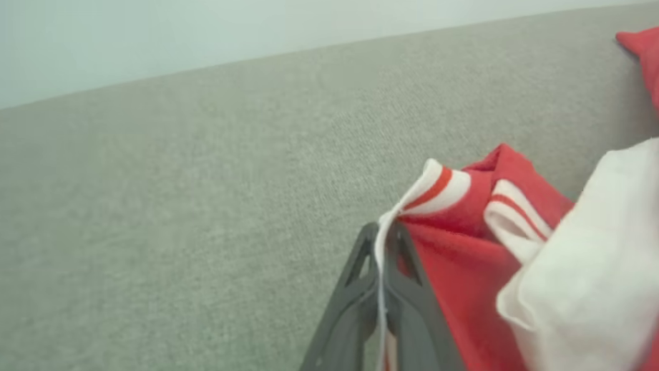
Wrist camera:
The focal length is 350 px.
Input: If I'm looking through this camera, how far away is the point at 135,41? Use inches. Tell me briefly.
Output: Along the camera's viewing axis, the point at 135,41 is 17.3 in out.
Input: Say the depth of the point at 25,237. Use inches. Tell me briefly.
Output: Relative to the camera, the point at 25,237 sits at a depth of 7.0 in.
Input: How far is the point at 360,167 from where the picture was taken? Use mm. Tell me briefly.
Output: In this image, the depth of the point at 360,167 is roughly 181 mm.
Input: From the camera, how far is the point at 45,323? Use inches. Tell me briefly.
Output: Looking through the camera, the point at 45,323 is about 5.6 in away.
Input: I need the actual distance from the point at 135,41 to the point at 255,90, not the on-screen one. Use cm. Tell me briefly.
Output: Taking depth into account, the point at 135,41 and the point at 255,90 are 27.4 cm apart.
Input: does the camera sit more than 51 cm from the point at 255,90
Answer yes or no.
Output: No.
